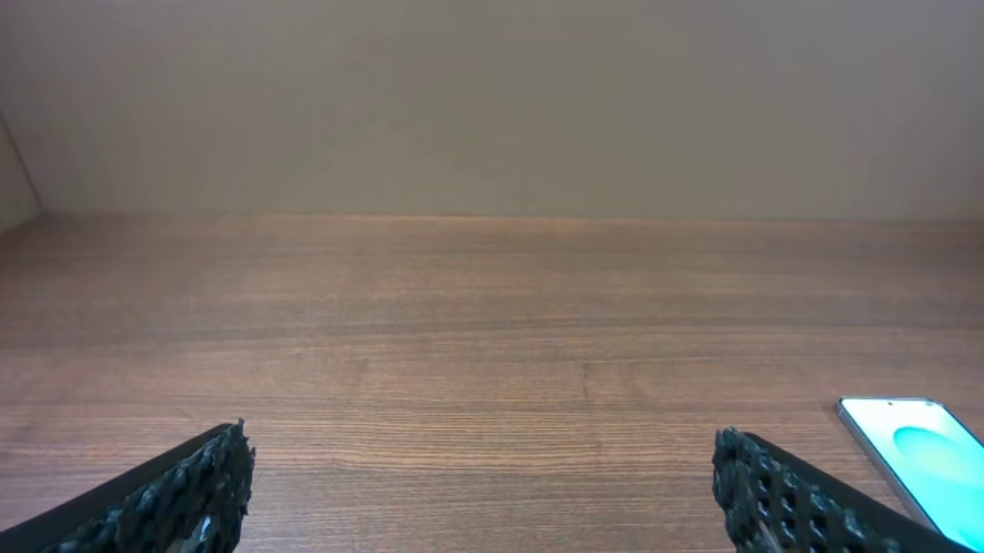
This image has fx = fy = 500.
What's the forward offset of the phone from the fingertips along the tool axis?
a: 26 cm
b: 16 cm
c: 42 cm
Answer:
b
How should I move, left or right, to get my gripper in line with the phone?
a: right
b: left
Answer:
a
